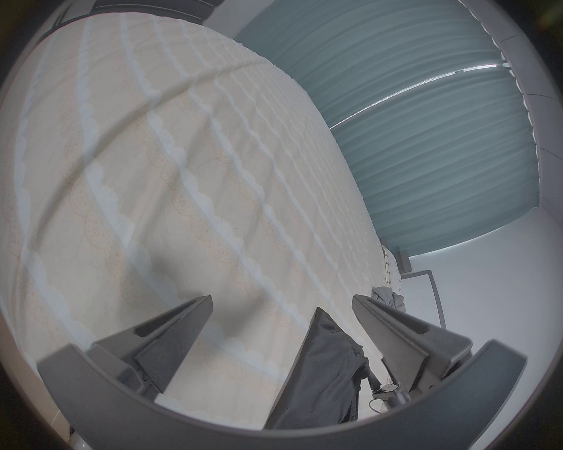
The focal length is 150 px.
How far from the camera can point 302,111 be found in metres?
0.545

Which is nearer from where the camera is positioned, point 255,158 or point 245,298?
point 245,298

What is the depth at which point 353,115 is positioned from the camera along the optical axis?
3.618ft

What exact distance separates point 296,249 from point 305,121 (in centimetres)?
53.3

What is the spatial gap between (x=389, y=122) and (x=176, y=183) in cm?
161.6

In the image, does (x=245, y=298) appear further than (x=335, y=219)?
No

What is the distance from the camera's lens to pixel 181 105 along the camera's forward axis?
0.134 metres

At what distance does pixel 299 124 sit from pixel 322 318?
20.72 inches

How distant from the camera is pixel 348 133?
1212 mm

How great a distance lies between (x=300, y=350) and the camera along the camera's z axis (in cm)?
17.4

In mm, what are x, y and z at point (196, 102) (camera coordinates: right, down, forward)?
(-112, -165, 152)

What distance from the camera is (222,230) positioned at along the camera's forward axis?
0.148 meters

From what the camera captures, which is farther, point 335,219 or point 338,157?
point 338,157

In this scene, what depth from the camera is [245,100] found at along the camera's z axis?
24.0cm

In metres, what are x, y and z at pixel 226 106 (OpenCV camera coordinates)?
(-0.085, -0.188, 0.195)

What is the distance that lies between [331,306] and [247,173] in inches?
10.90

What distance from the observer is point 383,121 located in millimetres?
1013

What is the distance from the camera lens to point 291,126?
37.7 centimetres

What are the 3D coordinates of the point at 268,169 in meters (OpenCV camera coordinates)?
(-0.020, -0.089, 0.233)

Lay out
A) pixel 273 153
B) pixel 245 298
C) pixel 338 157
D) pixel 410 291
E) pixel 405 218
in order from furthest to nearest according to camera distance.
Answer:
pixel 405 218 → pixel 410 291 → pixel 338 157 → pixel 273 153 → pixel 245 298

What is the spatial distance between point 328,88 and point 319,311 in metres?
1.660

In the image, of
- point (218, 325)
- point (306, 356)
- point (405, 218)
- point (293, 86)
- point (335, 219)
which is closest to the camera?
point (218, 325)

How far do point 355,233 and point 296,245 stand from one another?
42.2 cm
